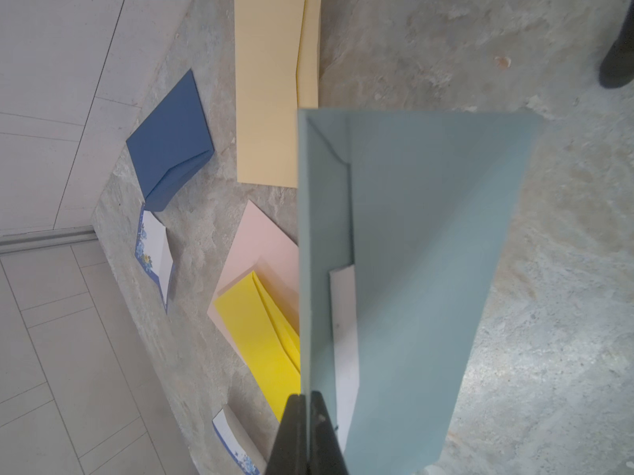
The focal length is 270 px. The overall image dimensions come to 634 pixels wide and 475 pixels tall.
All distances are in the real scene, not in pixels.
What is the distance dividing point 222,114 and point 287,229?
174mm

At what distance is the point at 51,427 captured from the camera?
19.20 inches

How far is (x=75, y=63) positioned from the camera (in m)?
0.34

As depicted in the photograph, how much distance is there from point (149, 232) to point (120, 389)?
1.244ft

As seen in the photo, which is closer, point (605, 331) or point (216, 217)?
point (605, 331)

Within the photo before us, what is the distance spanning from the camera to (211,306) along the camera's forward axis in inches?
17.73

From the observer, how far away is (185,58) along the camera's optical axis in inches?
15.03

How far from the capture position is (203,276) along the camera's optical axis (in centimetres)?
45.0

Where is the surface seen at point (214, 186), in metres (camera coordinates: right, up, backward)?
(-0.157, 0.071, -0.398)

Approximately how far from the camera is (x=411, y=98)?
0.815ft

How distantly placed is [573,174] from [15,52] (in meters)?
0.57

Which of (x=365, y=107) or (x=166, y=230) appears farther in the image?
(x=166, y=230)

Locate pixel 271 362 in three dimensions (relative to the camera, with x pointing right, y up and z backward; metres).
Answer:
(-0.069, -0.175, -0.386)

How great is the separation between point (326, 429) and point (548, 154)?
0.24 metres

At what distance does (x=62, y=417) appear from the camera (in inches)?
19.81

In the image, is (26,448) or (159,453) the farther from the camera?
(159,453)

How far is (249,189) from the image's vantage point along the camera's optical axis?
36.3 cm
